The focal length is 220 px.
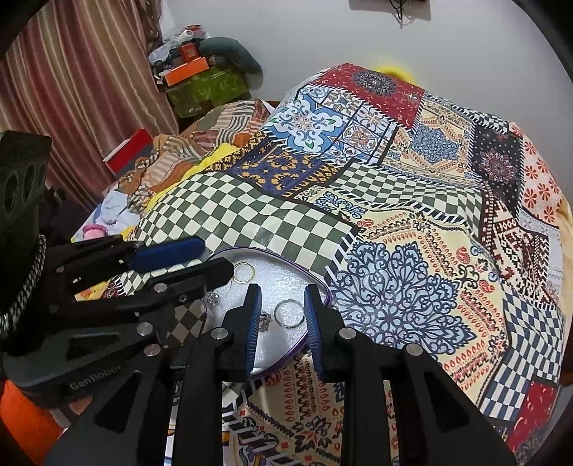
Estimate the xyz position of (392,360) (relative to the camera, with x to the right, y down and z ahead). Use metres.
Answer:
(0.041, 0.044, 0.063)

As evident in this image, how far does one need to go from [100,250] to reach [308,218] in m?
0.175

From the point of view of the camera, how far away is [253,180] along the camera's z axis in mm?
252

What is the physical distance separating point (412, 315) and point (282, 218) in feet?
0.469

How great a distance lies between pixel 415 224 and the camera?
0.604 feet

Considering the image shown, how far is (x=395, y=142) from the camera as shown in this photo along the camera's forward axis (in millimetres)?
344

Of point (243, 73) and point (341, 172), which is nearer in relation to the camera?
point (341, 172)

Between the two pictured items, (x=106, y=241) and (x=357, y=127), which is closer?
(x=106, y=241)

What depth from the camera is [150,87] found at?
1157 millimetres

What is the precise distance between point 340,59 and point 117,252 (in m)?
1.367

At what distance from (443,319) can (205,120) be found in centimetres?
111.4

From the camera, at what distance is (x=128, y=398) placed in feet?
0.142

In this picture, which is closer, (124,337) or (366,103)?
(124,337)

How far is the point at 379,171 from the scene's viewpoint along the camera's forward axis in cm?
29.6

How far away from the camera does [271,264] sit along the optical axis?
169 mm

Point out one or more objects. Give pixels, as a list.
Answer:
- gold ring (244, 273)
- silver ring (289, 314)

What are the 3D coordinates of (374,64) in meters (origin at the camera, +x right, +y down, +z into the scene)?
(0.513, -0.925, 0.834)

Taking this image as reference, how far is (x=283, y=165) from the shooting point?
287mm
